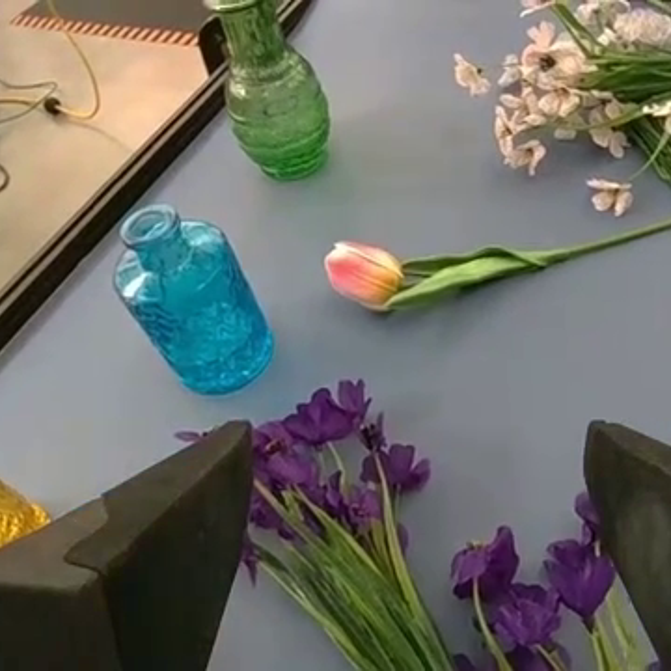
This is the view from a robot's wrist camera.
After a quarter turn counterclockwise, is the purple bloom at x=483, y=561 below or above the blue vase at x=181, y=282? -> above
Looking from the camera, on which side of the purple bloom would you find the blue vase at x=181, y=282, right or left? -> left
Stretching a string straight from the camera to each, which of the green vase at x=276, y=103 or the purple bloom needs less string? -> the purple bloom
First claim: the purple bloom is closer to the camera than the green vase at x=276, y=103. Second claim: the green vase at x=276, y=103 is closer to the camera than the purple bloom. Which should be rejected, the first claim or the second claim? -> the second claim
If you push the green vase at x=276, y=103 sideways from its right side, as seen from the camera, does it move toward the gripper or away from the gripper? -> away from the gripper
